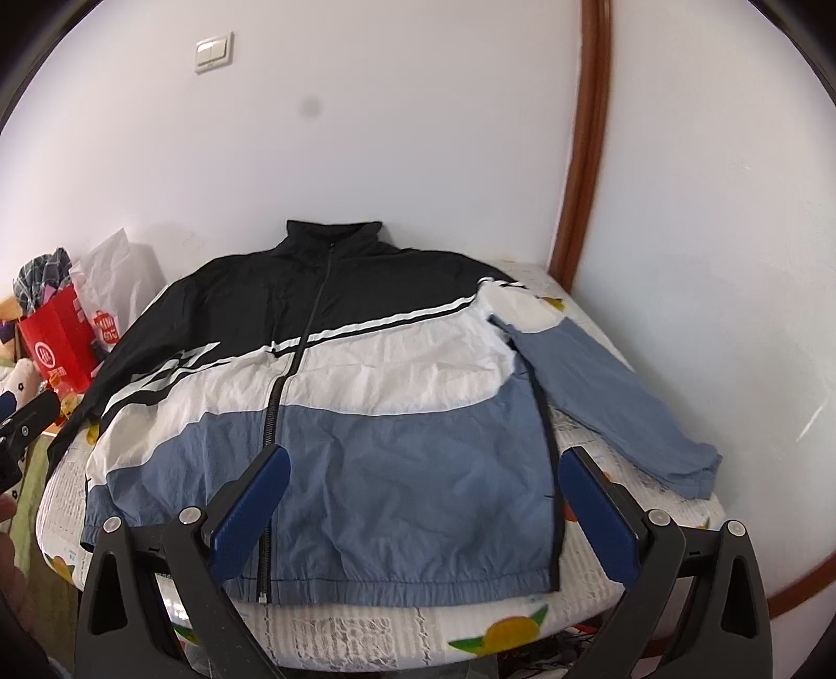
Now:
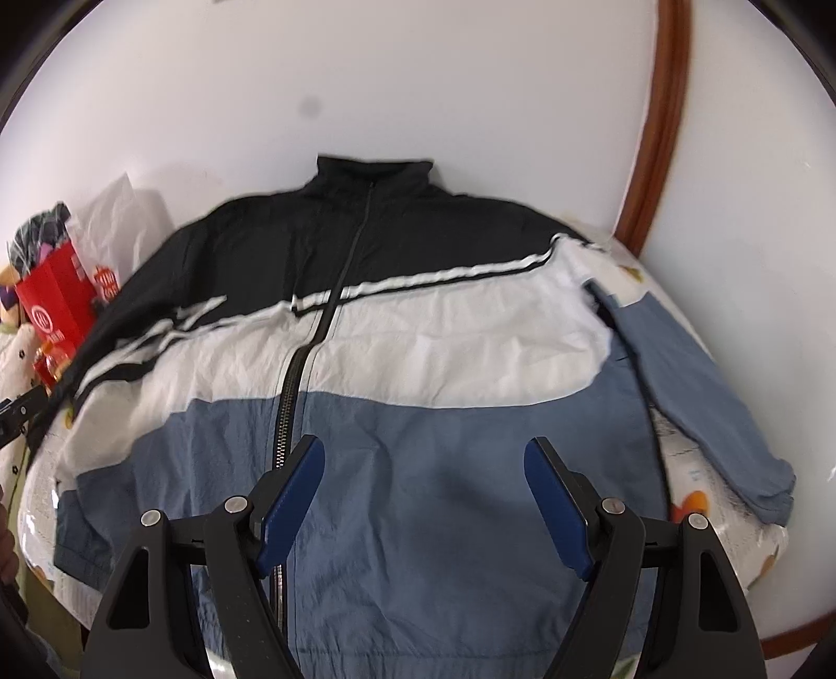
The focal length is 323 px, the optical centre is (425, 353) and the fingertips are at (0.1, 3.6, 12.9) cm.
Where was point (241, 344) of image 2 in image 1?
[236, 376]
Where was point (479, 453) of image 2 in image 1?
[404, 443]
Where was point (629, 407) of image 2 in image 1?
[527, 409]
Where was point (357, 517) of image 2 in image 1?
[318, 482]
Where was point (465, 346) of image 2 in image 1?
[395, 371]
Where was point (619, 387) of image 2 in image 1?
[519, 395]
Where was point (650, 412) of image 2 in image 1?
[550, 412]
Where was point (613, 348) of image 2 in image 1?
[516, 365]
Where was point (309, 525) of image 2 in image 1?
[287, 492]
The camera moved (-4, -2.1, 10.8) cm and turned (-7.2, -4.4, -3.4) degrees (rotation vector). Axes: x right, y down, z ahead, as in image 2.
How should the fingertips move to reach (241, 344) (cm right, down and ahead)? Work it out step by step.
Match in image 1: (236, 376)
Lens distortion: too large to triangulate
Estimated depth ≈ 24.8 cm
Right of the camera ≈ -16.1 cm
Down from the camera ≈ -0.8 cm
From the fingertips = (right, down, depth) - fingertips = (-16.1, -0.8, 24.8) - (0.1, 3.6, 12.9) = (-16.2, -4.4, 11.9) cm
Between the fingers? no
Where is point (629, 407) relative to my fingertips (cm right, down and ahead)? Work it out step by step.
Match in image 1: (527, 409)
Lens distortion: too large to triangulate
Estimated depth ≈ 23.9 cm
Right of the camera ≈ 17.9 cm
Down from the camera ≈ 4.7 cm
From the fingertips = (right, down, depth) - fingertips = (17.9, 4.7, 23.9) - (0.1, 3.6, 12.9) = (17.8, 1.1, 11.0) cm
Between the fingers? no
